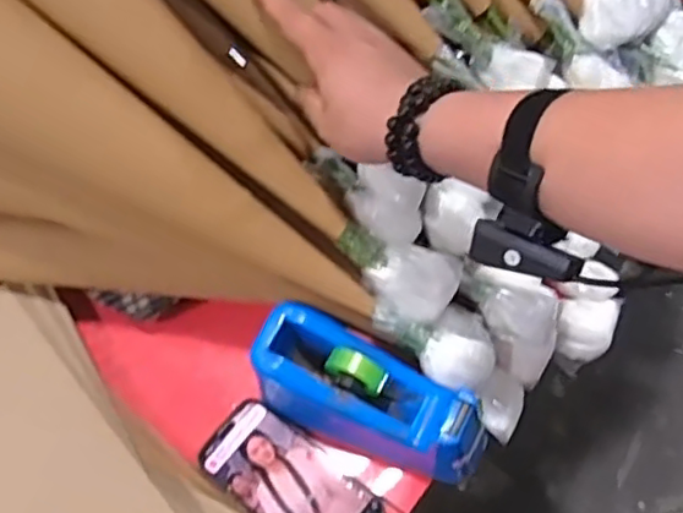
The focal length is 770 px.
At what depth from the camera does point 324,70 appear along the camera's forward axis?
54.0 centimetres

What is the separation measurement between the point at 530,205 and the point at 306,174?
8.41 inches

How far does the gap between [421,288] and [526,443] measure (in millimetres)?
929

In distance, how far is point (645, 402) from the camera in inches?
60.30

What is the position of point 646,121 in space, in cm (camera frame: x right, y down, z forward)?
(16.1, -7.1, 39.9)

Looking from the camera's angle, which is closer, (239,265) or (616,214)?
(616,214)

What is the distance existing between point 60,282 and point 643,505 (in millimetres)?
1153

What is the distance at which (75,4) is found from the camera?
0.554 m

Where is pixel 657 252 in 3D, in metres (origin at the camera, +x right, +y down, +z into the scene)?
(0.179, -0.002, 0.424)

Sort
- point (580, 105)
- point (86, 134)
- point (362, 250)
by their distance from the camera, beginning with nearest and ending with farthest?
point (580, 105) → point (86, 134) → point (362, 250)

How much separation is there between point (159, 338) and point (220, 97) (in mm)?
272

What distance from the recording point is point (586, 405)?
4.874ft

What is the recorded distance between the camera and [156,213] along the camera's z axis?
1.910ft

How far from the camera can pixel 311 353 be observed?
2.262 feet

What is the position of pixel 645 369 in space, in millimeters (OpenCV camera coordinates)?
(630, 233, 1538)

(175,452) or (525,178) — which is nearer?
(525,178)

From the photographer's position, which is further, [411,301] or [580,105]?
[411,301]

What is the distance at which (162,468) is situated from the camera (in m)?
0.658

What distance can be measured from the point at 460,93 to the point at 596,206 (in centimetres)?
12.3

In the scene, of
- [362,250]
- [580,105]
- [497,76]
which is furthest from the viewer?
[497,76]

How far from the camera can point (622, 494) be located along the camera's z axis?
1.402 metres

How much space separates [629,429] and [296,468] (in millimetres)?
1013

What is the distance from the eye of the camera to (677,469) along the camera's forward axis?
141.3 centimetres
